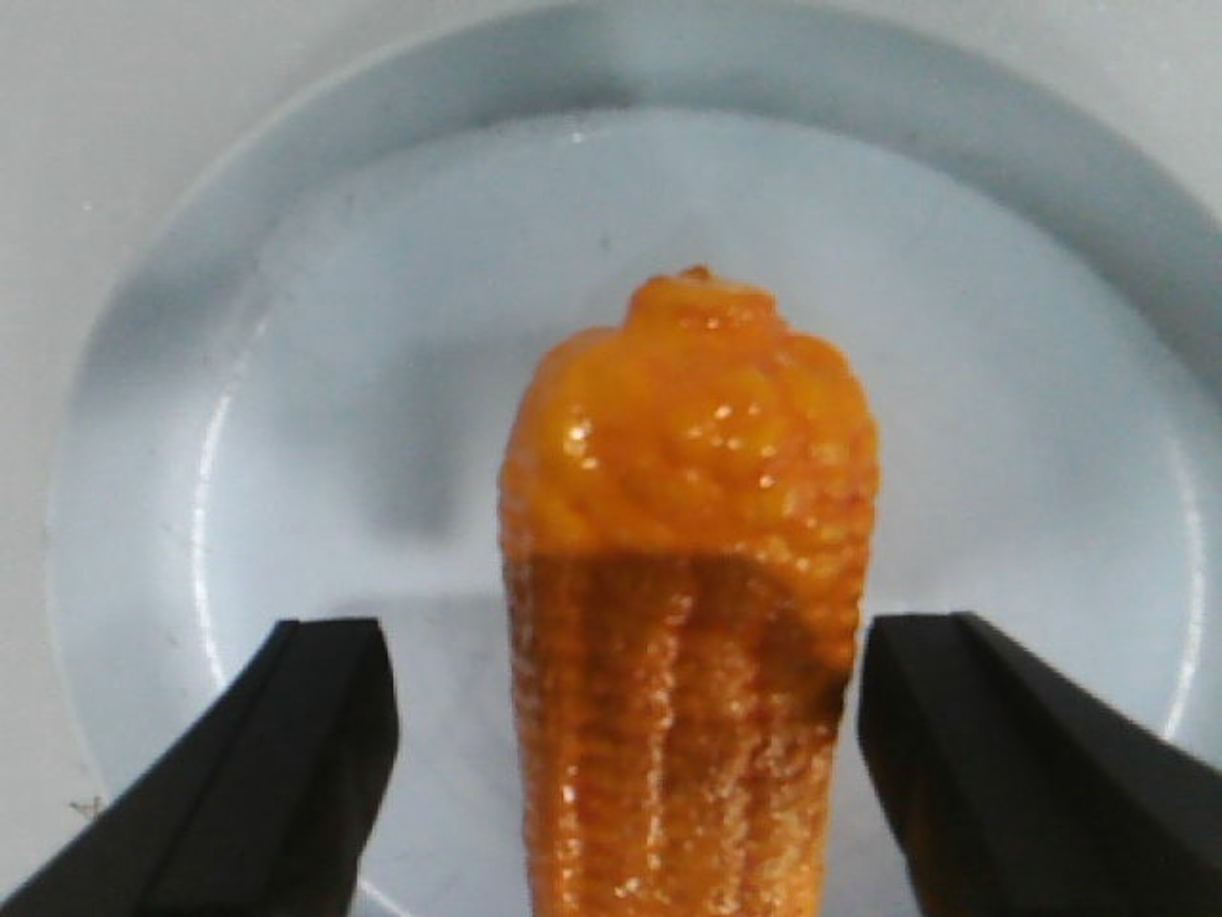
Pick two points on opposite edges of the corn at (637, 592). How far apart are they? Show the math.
True span ≈ 4.0 cm
Endpoints: (508, 592), (860, 592)
Span in pixels = 860 − 508 = 352 px
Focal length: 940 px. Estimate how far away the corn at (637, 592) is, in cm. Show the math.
Distance from the camera = focal length × true span ÷ span in pixels = 940 × 4.0 ÷ 352 = 10.7 cm
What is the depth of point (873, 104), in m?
0.126
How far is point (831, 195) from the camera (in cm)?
13.0
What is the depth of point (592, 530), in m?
0.101
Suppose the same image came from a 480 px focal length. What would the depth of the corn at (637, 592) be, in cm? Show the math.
Distance from the camera = focal length × true span ÷ span in pixels = 480 × 4.0 ÷ 352 = 5.5 cm
